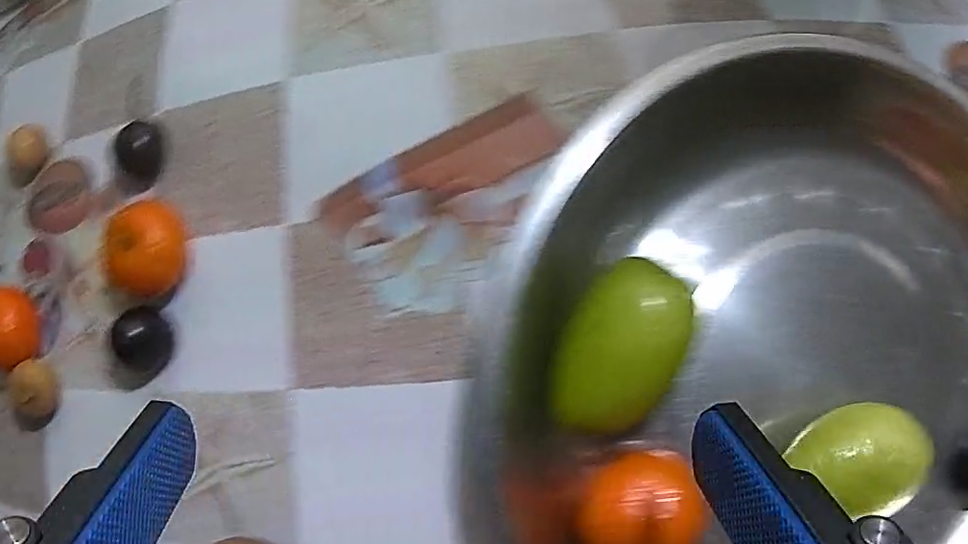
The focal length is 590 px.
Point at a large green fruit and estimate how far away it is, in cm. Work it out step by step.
Pixel: (625, 339)
Endpoints: (578, 429), (663, 270)
Span in pixels = sqrt((663 - 578)**2 + (429 - 270)**2) = 180 px
Physical span ~ 5.1 cm
Distance from the camera = focal length * physical span / span in pixels = 590 * 5.1 / 180 = 16.7 cm
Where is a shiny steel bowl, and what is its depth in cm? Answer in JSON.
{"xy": [861, 243], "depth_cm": 17.4}
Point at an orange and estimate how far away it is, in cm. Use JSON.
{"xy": [642, 511], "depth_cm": 14.4}
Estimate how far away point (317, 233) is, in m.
0.214
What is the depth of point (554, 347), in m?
0.173
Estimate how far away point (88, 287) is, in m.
0.232
